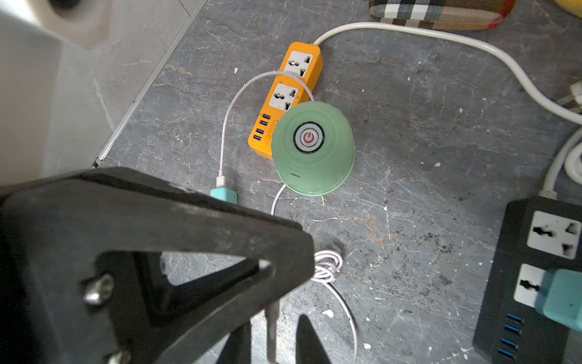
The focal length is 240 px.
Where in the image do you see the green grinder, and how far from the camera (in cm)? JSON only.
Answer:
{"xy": [313, 147], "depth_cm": 22.1}

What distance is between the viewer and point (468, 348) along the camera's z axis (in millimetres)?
255

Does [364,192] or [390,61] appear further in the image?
[390,61]

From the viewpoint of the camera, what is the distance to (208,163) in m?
0.378

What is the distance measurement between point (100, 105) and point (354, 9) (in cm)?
50.3

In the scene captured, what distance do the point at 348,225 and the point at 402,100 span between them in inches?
6.66

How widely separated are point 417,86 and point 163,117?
1.352ft

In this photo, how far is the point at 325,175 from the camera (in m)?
0.214

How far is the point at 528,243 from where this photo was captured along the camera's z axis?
9.40 inches

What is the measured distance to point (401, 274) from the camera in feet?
0.930

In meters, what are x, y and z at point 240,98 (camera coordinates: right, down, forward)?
(-0.085, -0.128, 0.388)

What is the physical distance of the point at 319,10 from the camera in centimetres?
38.5

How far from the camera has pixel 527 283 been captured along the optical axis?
0.766 ft

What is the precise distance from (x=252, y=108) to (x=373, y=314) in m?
0.319

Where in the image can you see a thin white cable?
(271,343)

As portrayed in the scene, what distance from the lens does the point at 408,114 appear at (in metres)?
0.319

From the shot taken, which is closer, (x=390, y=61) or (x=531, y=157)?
(x=531, y=157)

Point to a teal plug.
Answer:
[224,195]

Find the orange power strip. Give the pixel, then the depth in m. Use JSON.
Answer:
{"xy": [292, 84], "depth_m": 0.335}

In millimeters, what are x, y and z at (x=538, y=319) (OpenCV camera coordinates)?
(222, 117, 225)

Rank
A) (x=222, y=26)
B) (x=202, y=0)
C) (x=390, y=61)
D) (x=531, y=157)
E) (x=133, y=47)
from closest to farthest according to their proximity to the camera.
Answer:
1. (x=531, y=157)
2. (x=390, y=61)
3. (x=222, y=26)
4. (x=133, y=47)
5. (x=202, y=0)
